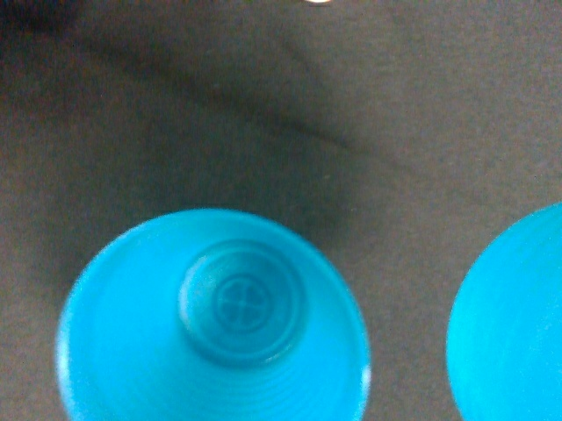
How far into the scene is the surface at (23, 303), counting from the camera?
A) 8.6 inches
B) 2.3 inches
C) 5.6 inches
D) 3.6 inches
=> A) 8.6 inches
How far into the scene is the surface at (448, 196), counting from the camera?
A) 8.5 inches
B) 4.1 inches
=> A) 8.5 inches
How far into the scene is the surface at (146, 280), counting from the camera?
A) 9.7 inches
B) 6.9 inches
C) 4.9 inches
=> B) 6.9 inches
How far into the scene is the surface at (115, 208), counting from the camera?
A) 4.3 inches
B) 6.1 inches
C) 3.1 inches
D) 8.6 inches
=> D) 8.6 inches
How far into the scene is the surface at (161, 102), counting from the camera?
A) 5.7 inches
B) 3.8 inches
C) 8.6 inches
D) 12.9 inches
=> C) 8.6 inches
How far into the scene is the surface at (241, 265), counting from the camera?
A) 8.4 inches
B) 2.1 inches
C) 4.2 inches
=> A) 8.4 inches
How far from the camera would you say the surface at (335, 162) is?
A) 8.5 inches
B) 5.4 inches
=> A) 8.5 inches
